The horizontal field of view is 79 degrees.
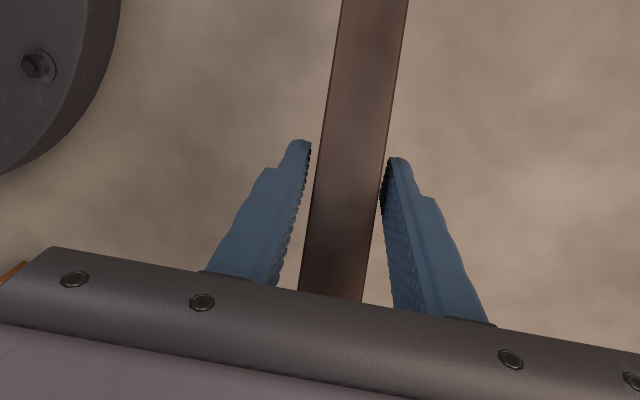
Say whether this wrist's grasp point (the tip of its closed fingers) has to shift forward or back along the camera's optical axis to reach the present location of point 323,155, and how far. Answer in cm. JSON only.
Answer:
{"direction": "back", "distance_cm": 3.4}

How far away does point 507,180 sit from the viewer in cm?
35.8

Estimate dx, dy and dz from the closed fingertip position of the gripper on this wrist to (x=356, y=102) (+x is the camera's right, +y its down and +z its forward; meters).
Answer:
(0.002, -0.027, -0.034)

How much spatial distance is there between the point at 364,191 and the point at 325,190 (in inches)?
0.69

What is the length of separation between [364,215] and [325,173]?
0.03 meters

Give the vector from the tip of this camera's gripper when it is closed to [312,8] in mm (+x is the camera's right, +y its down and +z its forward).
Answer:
(-20, -138, 104)

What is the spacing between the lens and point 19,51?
0.30 meters

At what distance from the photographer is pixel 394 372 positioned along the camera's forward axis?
0.214ft

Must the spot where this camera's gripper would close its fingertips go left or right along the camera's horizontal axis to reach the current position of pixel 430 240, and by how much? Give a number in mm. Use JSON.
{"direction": "right", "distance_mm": 22}

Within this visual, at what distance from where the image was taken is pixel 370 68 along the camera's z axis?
0.566 feet

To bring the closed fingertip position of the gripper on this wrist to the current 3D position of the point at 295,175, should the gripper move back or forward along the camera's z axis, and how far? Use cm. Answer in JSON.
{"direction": "back", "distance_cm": 4.8}

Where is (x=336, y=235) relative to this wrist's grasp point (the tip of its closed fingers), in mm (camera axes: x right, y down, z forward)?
(-7, 32, -34)

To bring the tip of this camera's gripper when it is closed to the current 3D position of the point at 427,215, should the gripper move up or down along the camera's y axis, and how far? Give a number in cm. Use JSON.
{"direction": "down", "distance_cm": 2.2}

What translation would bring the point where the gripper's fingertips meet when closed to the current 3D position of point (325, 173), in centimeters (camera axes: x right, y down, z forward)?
(-1.2, 0.4, -3.4)

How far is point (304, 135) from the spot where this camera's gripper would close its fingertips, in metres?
0.16

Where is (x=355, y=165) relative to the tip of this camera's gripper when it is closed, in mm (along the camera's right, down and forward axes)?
(2, 1, -34)

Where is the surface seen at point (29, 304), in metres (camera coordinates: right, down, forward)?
(-0.049, 0.018, 0.065)

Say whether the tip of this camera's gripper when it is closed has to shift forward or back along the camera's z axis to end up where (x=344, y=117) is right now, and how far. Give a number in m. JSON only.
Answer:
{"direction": "back", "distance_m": 0.034}

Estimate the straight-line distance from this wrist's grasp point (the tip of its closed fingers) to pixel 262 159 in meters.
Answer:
0.17

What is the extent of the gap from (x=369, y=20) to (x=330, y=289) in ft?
0.40
